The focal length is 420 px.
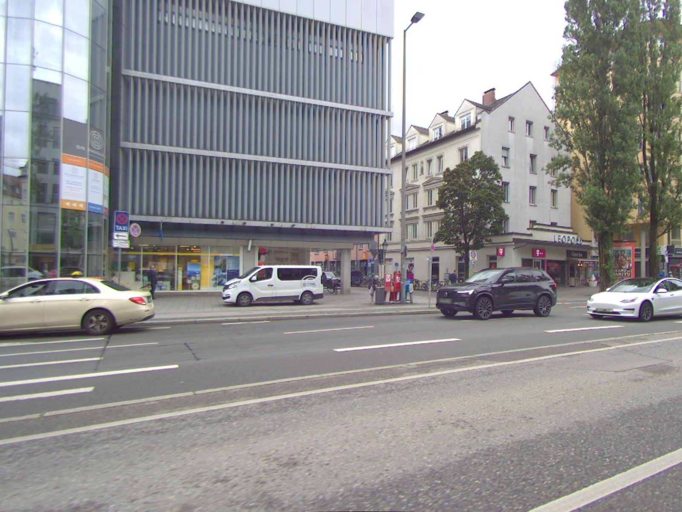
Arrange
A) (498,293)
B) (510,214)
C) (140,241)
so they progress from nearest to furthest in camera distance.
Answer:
1. (498,293)
2. (140,241)
3. (510,214)

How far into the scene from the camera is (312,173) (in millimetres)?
28611

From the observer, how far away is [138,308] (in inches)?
451

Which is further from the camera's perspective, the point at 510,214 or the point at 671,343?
the point at 510,214

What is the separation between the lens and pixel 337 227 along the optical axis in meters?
28.3

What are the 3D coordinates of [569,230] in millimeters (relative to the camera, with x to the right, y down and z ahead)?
(22908, -2438, 40605)

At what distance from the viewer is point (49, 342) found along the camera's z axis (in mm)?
9804

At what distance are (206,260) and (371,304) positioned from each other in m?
12.7

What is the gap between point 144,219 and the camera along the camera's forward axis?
2549 cm

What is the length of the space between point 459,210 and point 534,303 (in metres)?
20.7

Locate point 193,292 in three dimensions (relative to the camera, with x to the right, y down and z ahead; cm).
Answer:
(-930, 225, 2720)

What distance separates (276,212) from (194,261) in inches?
241

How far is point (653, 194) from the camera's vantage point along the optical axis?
99.1ft

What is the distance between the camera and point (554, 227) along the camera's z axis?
39.0 m

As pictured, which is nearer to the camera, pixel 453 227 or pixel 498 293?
pixel 498 293

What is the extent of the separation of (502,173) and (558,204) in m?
8.95

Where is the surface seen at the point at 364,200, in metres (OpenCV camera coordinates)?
(1.70, -3.78, 29.70)

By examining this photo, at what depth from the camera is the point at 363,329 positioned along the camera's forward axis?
11150 millimetres

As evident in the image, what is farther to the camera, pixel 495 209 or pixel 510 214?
pixel 510 214

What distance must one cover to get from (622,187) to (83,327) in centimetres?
3143

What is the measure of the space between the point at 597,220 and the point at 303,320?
79.1 feet

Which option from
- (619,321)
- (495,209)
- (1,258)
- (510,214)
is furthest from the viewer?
(510,214)

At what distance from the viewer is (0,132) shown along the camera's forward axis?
18.2 metres
